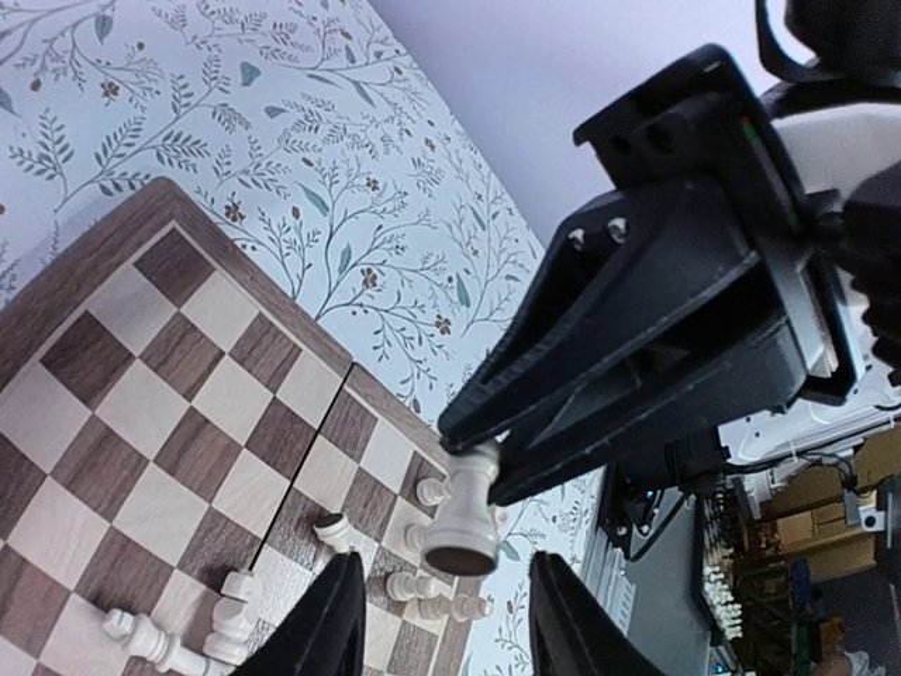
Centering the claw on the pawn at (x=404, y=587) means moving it 2.1 cm to the left and 11.9 cm down.
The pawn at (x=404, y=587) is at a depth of 21.3 cm.
